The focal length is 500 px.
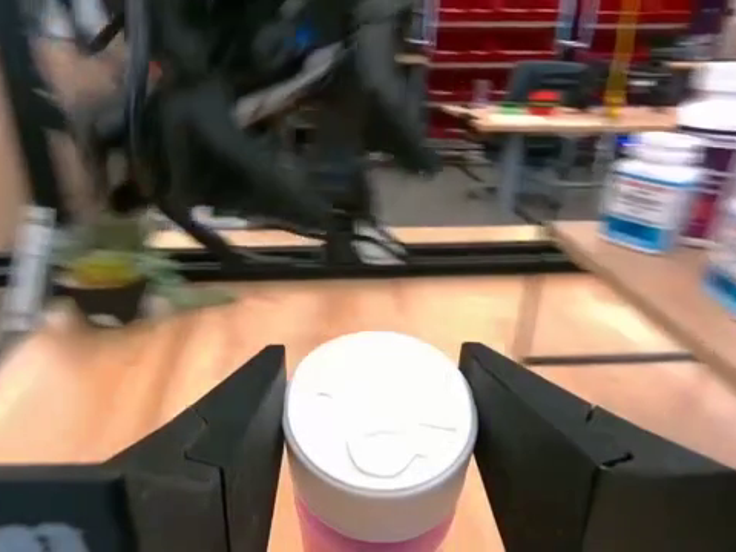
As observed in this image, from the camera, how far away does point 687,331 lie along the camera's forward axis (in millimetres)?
298

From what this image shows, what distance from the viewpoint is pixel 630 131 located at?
2.339m

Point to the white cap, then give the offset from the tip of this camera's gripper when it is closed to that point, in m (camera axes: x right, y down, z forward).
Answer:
[377,413], offset (0.001, 0.006, -0.020)

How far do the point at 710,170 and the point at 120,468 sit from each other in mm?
444

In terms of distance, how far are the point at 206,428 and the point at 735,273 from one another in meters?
0.342

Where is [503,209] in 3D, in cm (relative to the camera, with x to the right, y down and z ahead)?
(79.3, -39.5, 303.2)

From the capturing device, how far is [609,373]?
495 millimetres

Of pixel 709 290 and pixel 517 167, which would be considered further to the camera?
pixel 517 167

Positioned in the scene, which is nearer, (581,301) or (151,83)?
(151,83)

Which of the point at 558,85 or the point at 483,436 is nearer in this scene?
the point at 483,436

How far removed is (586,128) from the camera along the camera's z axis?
7.619 feet

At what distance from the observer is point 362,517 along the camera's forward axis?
84 millimetres

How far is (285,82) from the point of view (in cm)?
23.4

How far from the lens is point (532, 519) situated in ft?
0.252

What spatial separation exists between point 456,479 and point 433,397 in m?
0.014

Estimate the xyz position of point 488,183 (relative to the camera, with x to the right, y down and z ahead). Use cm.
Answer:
(90.5, -70.9, 389.7)

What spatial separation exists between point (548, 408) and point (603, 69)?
3015 millimetres

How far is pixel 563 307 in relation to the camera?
61.3 centimetres
